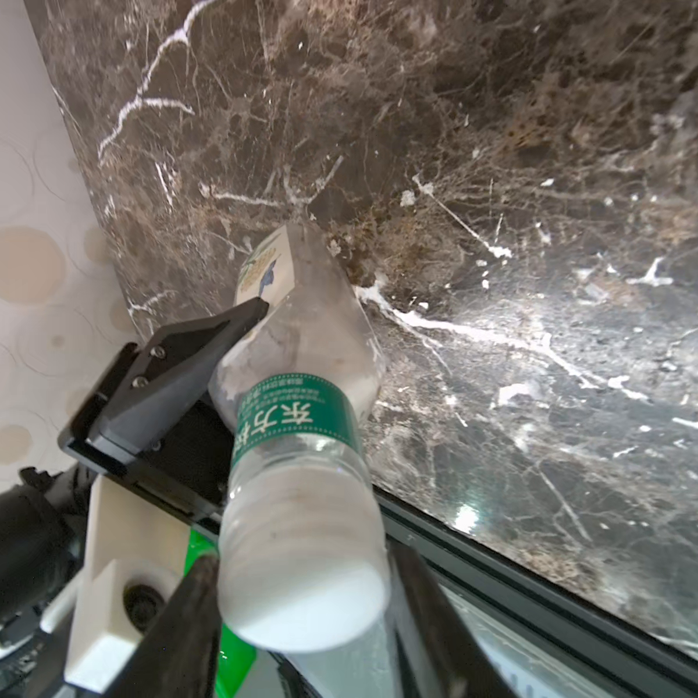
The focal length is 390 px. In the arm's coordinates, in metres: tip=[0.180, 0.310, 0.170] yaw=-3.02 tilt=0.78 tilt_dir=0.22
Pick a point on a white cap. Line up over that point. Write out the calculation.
White cap: pixel (307, 605)
Spot straight below the gripper: (308, 570)
Gap right in the image: about 0.007 m
Gap up in the image: about 0.004 m
Image right, in the arm's axes = (cos(yaw), sin(yaw)) = (cos(-3.02), sin(-3.02)) = (-0.993, -0.121)
Image up, in the arm's axes = (-sin(yaw), cos(yaw)) = (0.121, -0.993)
Move = gap right * image right + gap up * image up = 0.007 * (-0.993, -0.121) + 0.004 * (0.121, -0.993) = (-0.006, -0.005) m
Goal = tip + move = (0.180, 0.310) + (-0.006, -0.005) = (0.174, 0.305) m
Length of the move = sqrt((-0.006)^2 + (-0.005)^2) = 0.008 m
Lined up before the move (within 0.02 m)? 0.008 < 0.02, so yes
